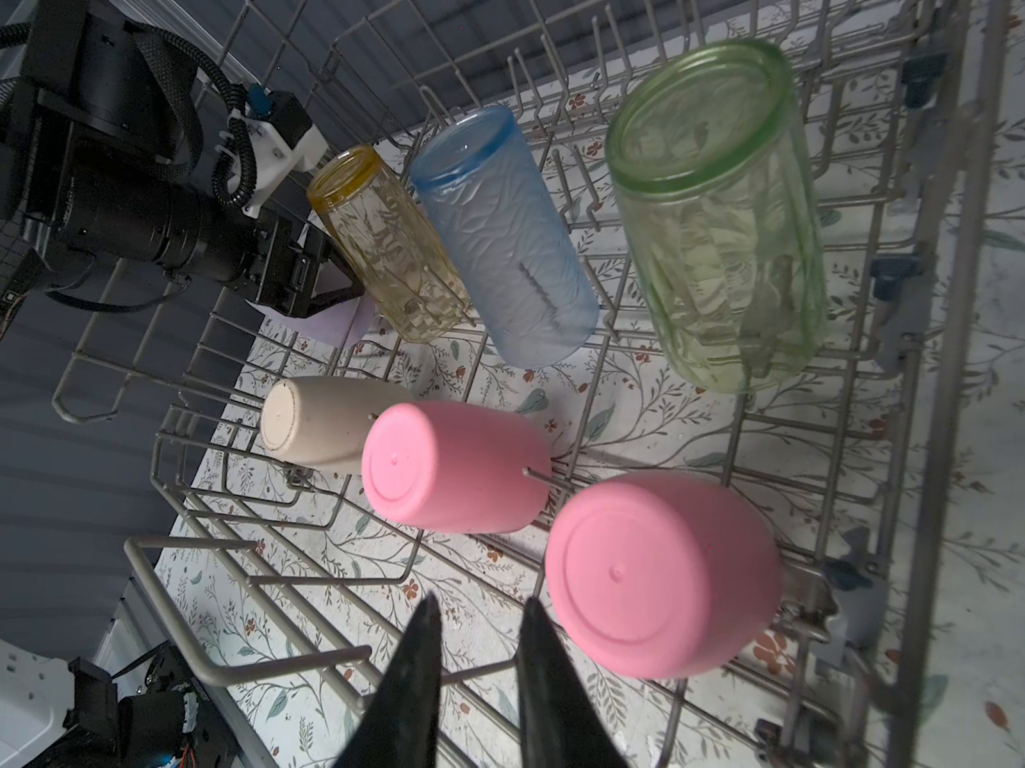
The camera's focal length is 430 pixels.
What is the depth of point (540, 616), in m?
0.086
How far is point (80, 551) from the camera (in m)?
0.633
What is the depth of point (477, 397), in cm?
39.4
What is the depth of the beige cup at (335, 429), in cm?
28.8
